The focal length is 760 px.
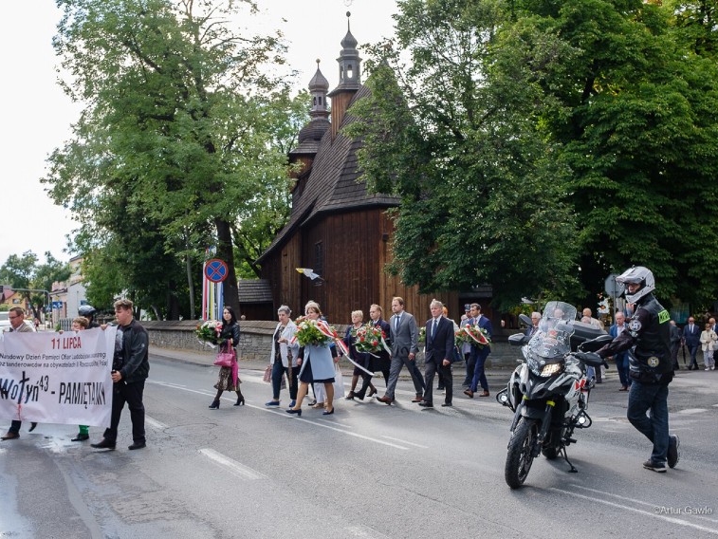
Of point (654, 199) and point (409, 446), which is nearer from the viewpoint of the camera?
point (409, 446)

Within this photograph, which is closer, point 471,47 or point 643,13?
point 471,47

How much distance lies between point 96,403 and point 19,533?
14.3 ft

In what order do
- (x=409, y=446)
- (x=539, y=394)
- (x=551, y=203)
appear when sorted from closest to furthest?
1. (x=539, y=394)
2. (x=409, y=446)
3. (x=551, y=203)

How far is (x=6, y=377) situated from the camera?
39.2ft

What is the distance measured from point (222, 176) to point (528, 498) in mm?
26117

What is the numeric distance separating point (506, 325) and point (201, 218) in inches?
586

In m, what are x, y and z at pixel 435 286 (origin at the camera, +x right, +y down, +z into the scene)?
(2.46, 0.53, 24.38)

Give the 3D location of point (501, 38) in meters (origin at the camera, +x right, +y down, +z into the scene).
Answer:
(4.46, -7.24, 23.84)

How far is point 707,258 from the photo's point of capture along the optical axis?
27727mm

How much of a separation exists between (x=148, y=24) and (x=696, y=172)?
22.2 m

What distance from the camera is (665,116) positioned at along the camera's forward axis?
26.6 meters

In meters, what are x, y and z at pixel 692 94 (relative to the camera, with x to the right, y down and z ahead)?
(12.51, -6.56, 28.54)

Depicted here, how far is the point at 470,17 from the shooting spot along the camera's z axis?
77.2 ft

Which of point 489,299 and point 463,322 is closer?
point 463,322

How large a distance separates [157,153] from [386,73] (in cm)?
1121

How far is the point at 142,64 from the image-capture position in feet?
106

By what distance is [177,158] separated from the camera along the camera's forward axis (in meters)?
30.4

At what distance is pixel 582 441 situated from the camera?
1013cm

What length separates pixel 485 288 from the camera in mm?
33893

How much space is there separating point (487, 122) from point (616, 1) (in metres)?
10.4

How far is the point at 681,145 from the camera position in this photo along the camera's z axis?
92.1 ft

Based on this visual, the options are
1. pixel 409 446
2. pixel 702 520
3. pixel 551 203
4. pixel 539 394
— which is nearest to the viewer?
pixel 702 520
